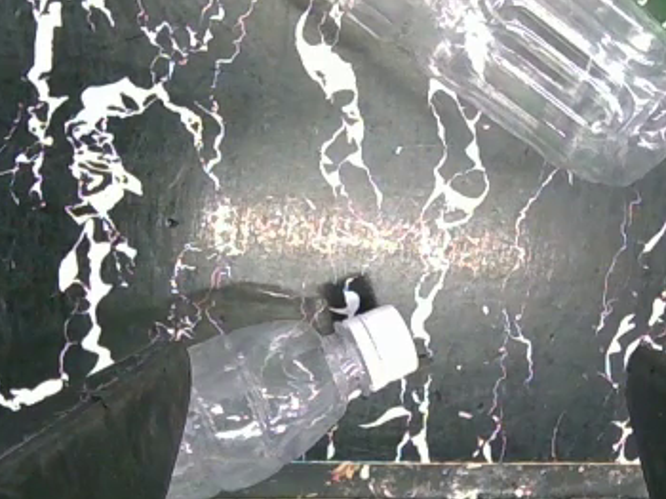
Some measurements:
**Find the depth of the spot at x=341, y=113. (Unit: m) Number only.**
0.301

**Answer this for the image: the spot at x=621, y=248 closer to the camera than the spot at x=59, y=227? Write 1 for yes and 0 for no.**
0

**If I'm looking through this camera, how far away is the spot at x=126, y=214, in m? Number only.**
0.297

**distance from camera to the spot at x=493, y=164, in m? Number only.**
0.319

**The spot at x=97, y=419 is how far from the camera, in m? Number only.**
0.109

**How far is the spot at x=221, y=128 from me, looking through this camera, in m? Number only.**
0.294

